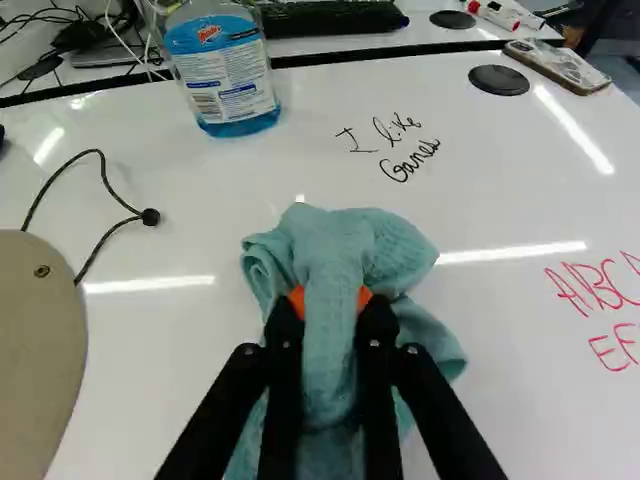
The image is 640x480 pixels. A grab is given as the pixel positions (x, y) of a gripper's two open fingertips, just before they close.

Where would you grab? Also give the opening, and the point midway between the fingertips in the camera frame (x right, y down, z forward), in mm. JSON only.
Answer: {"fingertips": [[99, 192], [123, 178]], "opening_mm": 27, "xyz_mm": [-235, -69, 255]}

